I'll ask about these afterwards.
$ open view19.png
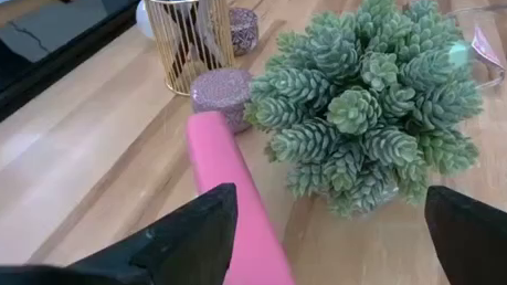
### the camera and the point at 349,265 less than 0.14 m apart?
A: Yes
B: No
B

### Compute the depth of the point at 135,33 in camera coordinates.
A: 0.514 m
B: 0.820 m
A

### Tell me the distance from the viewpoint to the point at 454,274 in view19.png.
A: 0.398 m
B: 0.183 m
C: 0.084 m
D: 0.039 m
C

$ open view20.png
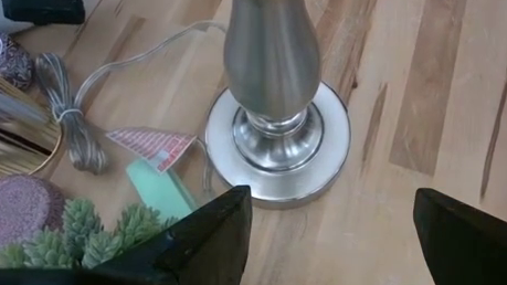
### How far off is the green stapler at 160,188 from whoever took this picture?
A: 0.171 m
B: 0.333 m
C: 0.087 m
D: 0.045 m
B

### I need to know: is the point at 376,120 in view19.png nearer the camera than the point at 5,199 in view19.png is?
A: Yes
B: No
A

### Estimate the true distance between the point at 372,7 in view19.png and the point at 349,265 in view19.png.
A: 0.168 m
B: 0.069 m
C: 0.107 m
A

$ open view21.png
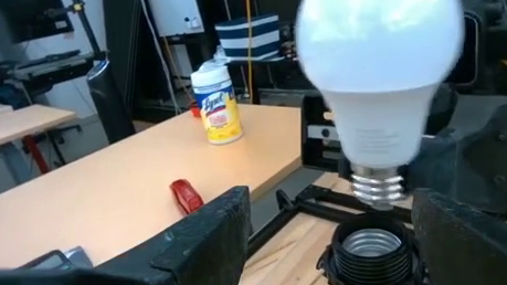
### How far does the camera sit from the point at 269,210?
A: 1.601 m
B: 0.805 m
B

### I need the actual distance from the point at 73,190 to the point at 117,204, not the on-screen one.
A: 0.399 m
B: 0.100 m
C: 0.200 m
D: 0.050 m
C

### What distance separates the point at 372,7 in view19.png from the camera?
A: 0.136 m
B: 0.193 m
B

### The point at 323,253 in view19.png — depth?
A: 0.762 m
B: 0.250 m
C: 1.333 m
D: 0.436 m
B

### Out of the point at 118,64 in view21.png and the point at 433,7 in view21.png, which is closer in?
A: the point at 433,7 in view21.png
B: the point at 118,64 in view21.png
A

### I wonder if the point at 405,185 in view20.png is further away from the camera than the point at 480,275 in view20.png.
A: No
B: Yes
B

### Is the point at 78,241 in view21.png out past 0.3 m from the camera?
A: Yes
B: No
A

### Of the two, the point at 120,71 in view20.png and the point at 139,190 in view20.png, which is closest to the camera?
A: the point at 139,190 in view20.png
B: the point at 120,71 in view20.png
A

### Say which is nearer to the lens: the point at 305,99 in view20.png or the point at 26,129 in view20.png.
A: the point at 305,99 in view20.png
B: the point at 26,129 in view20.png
A

